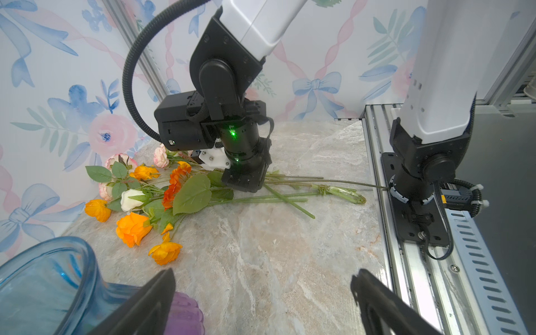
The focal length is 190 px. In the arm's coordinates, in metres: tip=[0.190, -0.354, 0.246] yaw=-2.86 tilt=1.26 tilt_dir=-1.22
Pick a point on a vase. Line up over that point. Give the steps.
Vase: pixel (84, 296)
Going straight down, the gripper lands: below the image
Gap right in the image ≈ -0.127 m
Gap up in the image ≈ 0.004 m
Image right, in the arm's axes = (cos(yaw), sin(yaw)) = (cos(-2.86), sin(-2.86)) = (-0.961, -0.278)
Image up, in the arm's axes = (-sin(yaw), cos(yaw)) = (0.278, -0.961)
Move = gap right × image right + gap up × image up = -0.127 × (-0.961, -0.278) + 0.004 × (0.278, -0.961) = (0.123, 0.031) m
New position = tip + move = (0.190, -0.354) + (0.123, 0.031) = (0.313, -0.323) m
Length of the move = √(0.123² + 0.031²) = 0.127 m
Lined up already (within 0.02 m)? 0.127 ≥ 0.02, so no
